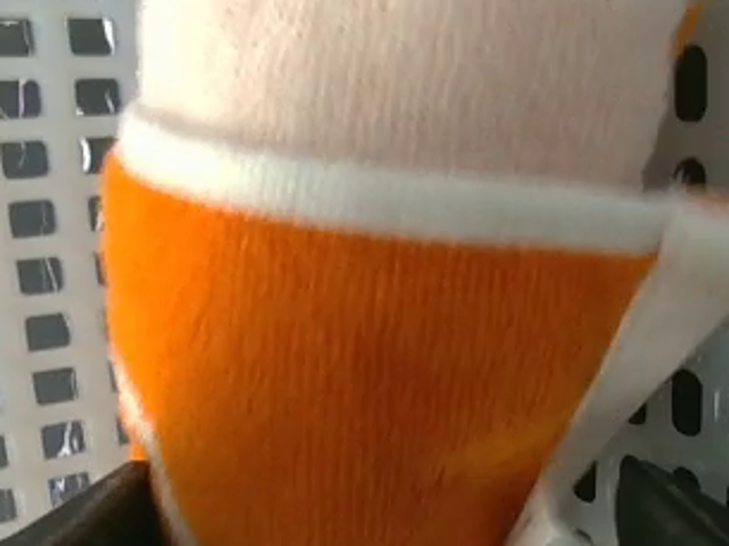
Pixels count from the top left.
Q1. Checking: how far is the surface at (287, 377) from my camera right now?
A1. roughly 10.4 centimeters

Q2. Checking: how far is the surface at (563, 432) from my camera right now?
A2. roughly 11.0 centimeters

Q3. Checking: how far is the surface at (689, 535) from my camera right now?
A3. roughly 11.1 centimeters

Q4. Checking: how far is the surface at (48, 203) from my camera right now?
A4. roughly 15.9 centimeters

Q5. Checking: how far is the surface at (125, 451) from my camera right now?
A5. roughly 17.0 centimeters

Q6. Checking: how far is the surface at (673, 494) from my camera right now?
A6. roughly 12.1 centimeters

